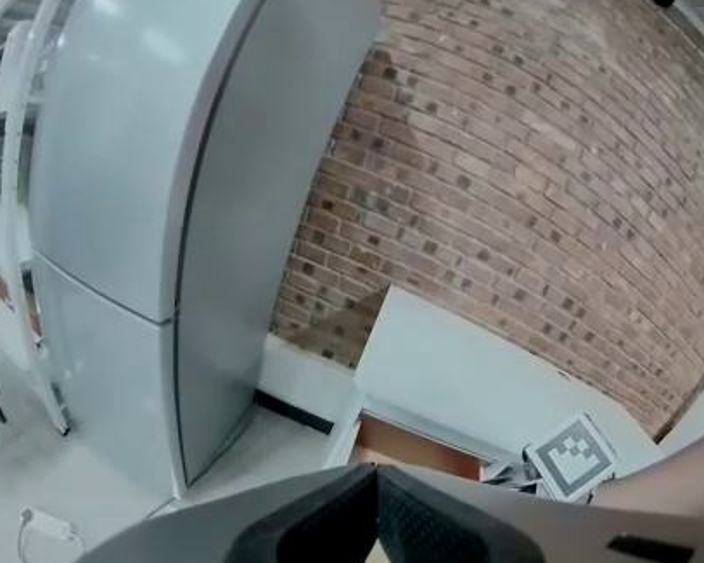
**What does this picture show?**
It shows a gripper's view of an open drawer in a white cabinet, with a brick wall behind and a tall grey fridge-like unit to the left.

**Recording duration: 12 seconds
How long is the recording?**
The recording is 12 seconds long.

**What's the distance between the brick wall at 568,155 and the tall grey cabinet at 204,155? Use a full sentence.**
From the brick wall at 568,155 to the tall grey cabinet at 204,155 it is 1030 mm.

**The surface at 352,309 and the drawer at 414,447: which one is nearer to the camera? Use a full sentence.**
Between the surface at 352,309 and the drawer at 414,447, the one closer to the camera is the drawer at 414,447.

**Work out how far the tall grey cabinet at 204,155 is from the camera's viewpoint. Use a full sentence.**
The z-distance from the camera to the tall grey cabinet at 204,155 is 368 mm.

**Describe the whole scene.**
A tall, shiny grey unit that looks like a fridge stands on the left, next to a brick wall. Below the wall is a low white cabinet with an open drawer, and a square black-and-white marker and part of someone's arm are on the right. The dark fingers of a gripper show at the bottom edge.

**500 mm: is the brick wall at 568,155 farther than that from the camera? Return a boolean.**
true

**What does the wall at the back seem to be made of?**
Reddish-brown bricks

